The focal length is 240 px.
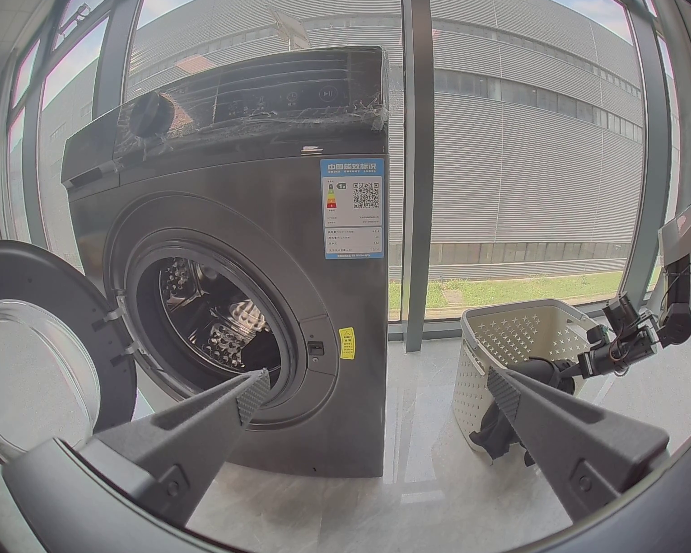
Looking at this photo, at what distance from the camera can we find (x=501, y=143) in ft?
2.323

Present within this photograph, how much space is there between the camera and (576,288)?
93.6 centimetres

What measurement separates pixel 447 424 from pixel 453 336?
460mm

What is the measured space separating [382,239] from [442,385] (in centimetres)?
74.4

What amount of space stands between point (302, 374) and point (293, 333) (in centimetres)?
7.9

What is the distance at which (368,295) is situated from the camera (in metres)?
0.281

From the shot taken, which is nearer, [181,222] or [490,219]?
[181,222]

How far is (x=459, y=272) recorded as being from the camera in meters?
0.954

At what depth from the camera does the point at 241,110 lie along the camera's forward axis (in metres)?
0.202

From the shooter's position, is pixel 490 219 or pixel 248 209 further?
pixel 490 219

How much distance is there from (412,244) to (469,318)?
31.6 centimetres

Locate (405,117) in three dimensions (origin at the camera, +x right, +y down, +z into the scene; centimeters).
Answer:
(20.2, -56.0, 69.4)

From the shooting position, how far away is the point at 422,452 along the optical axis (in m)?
0.551

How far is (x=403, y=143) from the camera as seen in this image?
74.7cm

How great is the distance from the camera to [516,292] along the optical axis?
974 mm

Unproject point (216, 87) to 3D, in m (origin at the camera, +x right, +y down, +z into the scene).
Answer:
(-0.152, -0.205, 0.198)

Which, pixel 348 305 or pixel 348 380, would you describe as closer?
pixel 348 305

